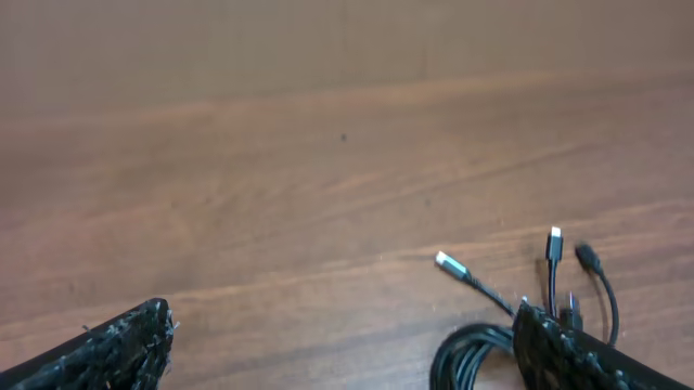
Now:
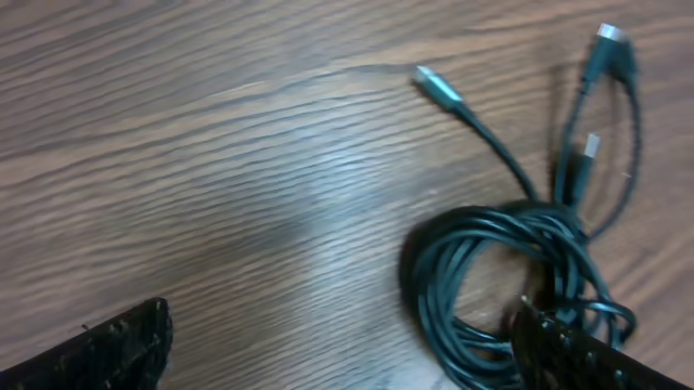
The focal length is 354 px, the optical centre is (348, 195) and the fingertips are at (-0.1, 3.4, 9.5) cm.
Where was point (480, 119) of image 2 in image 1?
[485, 285]
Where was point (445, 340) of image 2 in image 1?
out of view
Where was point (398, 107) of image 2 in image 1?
[427, 278]
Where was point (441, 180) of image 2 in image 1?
[460, 322]
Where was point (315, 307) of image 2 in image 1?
out of view
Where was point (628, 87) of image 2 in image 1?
[597, 271]
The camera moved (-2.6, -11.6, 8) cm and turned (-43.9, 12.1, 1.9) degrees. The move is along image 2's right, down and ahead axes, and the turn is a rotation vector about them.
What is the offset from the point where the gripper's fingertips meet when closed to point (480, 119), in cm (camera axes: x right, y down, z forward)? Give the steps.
Same point in image 1: (485, 285)
Lens distortion: small
Without the rotation = (485, 285) rotated by (43.9, -12.1, -1.9) degrees = (410, -8)
Parallax in y = -8 - 119 = -127 px
Pixels from centre = -8 - 195 = -203 px
Depth = (focal length · move down - pixels from centre · move ahead) / parallax = (354 · (-11.6) - (-203) · 8) / (-127) = (-4106.4 - (-1624)) / (-127) = -2482.4 / (-127) = 19.5 cm
Right of the camera = (x - centre x) · depth / focal length = (480 - 348) · 19.5 / 354 = 7.3 cm
Down from the camera = (y - centre y) · depth / focal length = (119 - 195) · 19.5 / 354 = -4.2 cm
Offset = (right, down, depth) - fingertips = (7.3, -4.2, 19.5) - (-0.1, 3.4, 9.5) = (7.4, -7.6, 10.0) cm
If I closed now, would that point be between the fingertips? no
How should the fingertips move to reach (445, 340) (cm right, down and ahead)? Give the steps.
Same point in image 1: out of view, so can't triangulate
Estimated depth ≈ 15.8 cm
Right of the camera = (x - centre x) · depth / focal length = (445 - 348) · 15.8 / 354 = 4.3 cm
Down from the camera = (y - centre y) · depth / focal length = (340 - 195) · 15.8 / 354 = 6.5 cm
Offset = (right, down, depth) - fingertips = (4.3, 6.5, 15.8) - (-0.1, 3.4, 9.5) = (4.4, 3.1, 6.3) cm
If I closed now, would that point be between the fingertips? no
